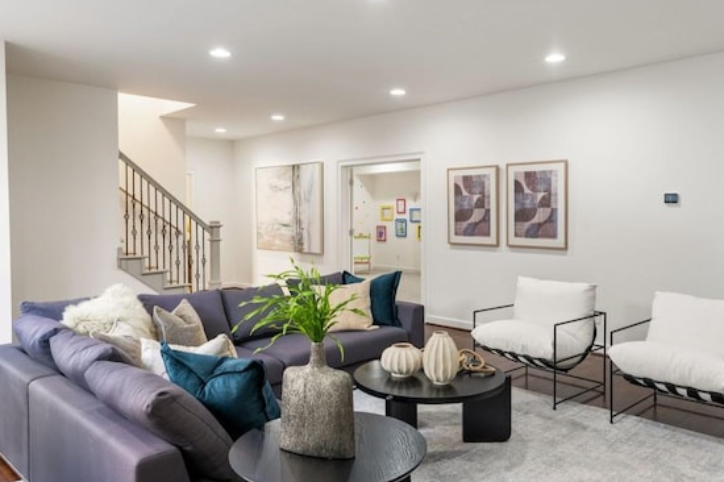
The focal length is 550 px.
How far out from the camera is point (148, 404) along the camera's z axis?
1775 mm

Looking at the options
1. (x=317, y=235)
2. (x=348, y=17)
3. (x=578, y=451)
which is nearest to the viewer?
(x=578, y=451)

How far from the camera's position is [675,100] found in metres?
4.62

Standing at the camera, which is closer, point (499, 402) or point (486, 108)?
point (499, 402)

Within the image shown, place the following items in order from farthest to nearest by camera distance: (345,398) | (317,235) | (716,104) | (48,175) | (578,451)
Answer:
1. (317,235)
2. (48,175)
3. (716,104)
4. (578,451)
5. (345,398)

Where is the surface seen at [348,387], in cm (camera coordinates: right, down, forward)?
(-4, 47, 177)

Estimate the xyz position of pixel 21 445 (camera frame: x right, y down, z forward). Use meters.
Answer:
(-1.61, 0.97, 2.69)

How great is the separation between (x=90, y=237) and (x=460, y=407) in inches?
167

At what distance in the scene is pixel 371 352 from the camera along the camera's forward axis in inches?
165

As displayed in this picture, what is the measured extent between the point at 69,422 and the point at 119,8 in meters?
2.64

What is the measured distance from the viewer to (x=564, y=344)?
3873 millimetres

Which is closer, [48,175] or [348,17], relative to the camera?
[348,17]

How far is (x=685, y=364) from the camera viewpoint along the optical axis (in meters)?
3.17

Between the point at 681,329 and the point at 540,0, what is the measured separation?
2.33 metres

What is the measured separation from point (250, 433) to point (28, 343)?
5.09 feet

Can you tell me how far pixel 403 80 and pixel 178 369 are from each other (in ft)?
13.4

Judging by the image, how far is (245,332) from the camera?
4042mm

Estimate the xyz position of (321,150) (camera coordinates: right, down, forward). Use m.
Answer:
(-0.59, -1.34, 8.13)

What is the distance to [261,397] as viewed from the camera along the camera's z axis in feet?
6.75

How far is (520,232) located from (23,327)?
14.6 ft

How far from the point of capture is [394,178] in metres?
7.47

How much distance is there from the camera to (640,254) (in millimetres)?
4919

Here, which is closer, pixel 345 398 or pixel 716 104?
pixel 345 398
